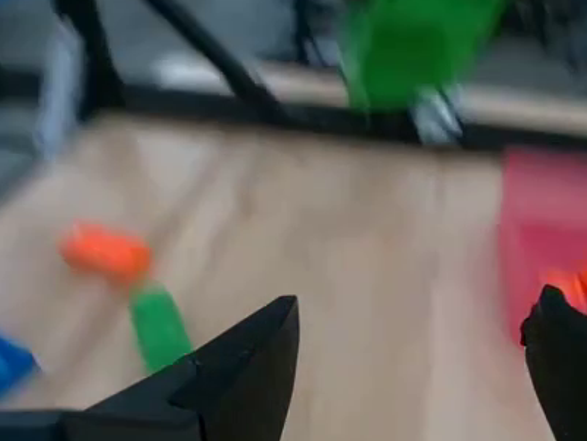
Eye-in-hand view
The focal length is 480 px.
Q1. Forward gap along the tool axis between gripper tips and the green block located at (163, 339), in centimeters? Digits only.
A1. 15.6

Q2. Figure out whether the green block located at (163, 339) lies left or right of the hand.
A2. left

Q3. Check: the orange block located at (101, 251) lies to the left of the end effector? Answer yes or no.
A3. Yes

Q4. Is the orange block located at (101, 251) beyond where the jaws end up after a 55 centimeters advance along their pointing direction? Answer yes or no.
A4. No

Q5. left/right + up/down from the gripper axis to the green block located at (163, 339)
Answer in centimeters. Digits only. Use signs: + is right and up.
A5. [-13.5, -11.0]

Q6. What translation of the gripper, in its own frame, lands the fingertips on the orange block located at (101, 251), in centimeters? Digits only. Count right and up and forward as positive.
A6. [-21.7, -8.9, 24.7]

